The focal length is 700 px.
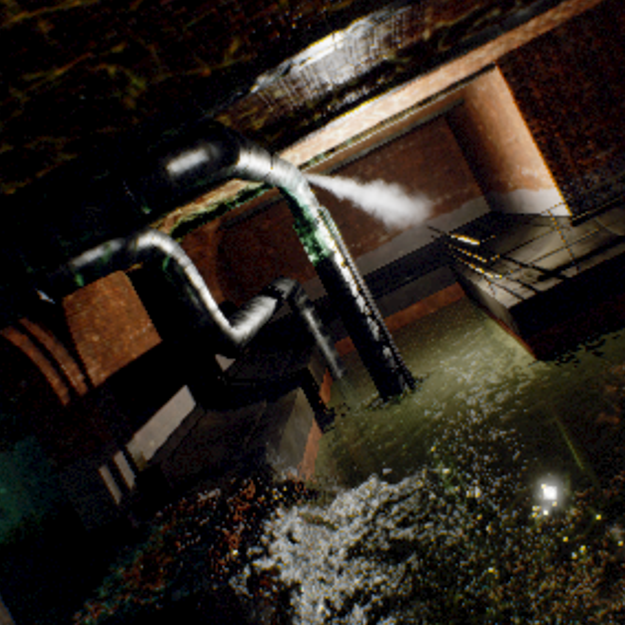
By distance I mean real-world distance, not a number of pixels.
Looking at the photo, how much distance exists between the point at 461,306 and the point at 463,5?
15.2 meters

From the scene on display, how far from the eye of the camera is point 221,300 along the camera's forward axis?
21473 millimetres

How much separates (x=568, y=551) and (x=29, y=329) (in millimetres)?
10744

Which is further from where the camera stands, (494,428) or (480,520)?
(494,428)

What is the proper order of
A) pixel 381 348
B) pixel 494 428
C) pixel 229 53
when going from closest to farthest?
pixel 229 53, pixel 381 348, pixel 494 428

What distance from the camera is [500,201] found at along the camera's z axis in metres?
22.3

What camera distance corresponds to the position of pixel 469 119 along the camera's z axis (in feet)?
67.2

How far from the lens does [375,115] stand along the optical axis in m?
14.9

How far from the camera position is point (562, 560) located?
14.0 metres

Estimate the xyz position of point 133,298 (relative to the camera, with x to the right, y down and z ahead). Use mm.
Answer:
(-3962, -334, 15468)

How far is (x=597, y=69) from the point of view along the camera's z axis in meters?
14.8

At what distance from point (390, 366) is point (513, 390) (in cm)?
757

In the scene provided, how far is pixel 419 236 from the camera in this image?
25.4m

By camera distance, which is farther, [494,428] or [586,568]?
[494,428]

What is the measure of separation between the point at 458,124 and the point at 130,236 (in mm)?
16004

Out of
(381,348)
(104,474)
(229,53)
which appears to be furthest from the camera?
(381,348)

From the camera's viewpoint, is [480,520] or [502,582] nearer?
[502,582]

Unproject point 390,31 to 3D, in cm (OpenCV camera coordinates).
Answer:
(99, -357, 879)

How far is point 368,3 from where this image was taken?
5562 mm

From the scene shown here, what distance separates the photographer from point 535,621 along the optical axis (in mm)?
12987

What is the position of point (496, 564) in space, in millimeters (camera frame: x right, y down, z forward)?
(3886, 5317, 15282)

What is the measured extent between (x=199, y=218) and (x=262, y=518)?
7.97 meters

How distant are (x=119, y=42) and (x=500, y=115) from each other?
44.8 feet
